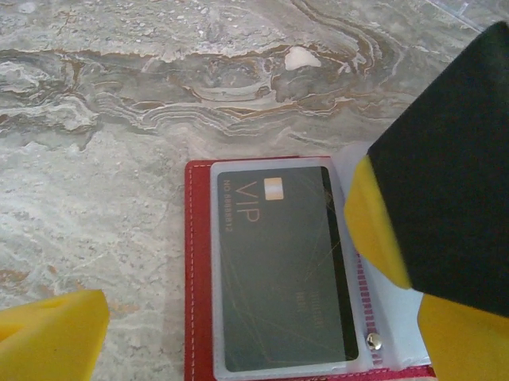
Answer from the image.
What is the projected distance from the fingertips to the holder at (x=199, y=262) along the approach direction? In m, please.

about 0.046 metres

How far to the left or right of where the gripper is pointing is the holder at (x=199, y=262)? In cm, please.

2.9 centimetres left

